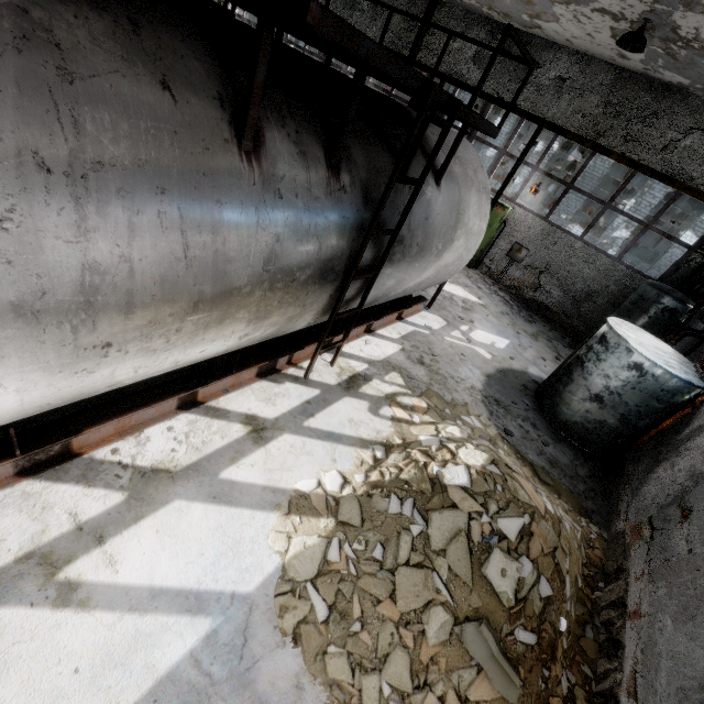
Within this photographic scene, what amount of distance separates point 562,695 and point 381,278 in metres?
5.07

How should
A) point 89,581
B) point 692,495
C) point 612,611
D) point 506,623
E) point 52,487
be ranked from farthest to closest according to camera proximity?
point 692,495
point 612,611
point 506,623
point 52,487
point 89,581

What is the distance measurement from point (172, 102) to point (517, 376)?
27.3 feet

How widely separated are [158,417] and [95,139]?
2.99 metres

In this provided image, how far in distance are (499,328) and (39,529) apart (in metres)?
10.4

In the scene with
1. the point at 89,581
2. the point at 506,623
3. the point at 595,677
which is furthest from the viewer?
the point at 595,677

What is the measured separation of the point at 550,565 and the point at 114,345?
479 cm

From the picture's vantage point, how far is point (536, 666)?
3400 millimetres

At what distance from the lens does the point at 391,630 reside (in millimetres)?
3314

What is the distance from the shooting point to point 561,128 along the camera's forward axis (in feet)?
21.8

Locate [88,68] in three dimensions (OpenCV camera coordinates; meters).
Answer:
(-1.45, -1.56, 1.94)

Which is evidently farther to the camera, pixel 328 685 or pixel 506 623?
pixel 506 623

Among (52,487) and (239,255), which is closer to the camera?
(239,255)

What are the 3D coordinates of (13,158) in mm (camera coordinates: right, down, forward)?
(-1653, -943, 1720)

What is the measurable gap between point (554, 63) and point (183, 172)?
45.5ft

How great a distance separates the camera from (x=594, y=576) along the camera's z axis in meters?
4.82

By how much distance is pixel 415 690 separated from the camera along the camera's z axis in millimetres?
3088

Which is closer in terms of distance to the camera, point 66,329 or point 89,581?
point 66,329

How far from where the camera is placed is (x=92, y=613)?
2.71 m

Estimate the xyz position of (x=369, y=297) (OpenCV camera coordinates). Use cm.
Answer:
(26, -84, 544)

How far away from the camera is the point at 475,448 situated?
486cm

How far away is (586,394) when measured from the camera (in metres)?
6.87

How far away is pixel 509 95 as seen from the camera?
11938mm
